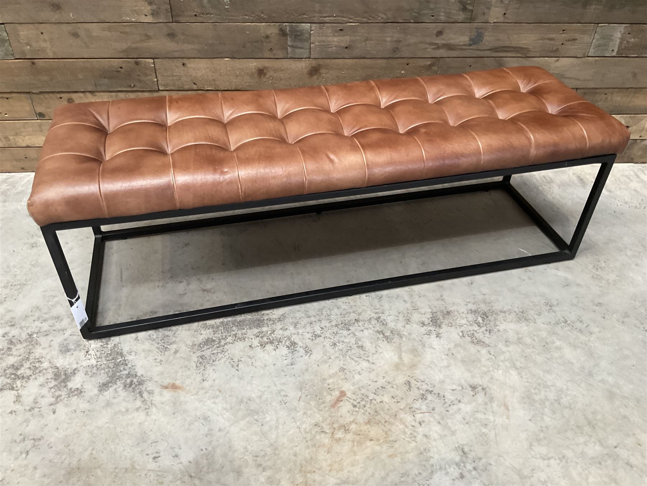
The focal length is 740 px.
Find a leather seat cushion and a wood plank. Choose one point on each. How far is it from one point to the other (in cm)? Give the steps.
Leather seat cushion: pixel (308, 139), depth ~ 189.2 cm
Wood plank: pixel (159, 41), depth ~ 226.5 cm
Gap in the image plane ~ 58.0 cm
Depth gap = 226.5 - 189.2 = 37.3 cm
Straight-line distance = sqrt(gap in the image plane**2 + depth gap**2) = sqrt(58.0**2 + 37.3**2) = 69.0 cm
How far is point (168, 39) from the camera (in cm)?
226.1
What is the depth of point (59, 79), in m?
2.324
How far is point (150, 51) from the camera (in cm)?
228.1
